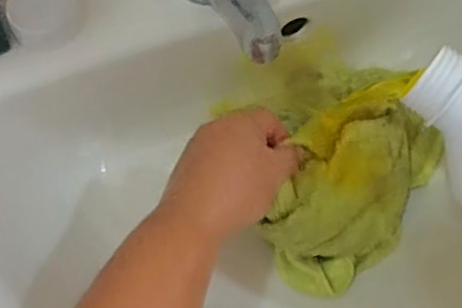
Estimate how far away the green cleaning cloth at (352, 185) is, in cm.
46.3
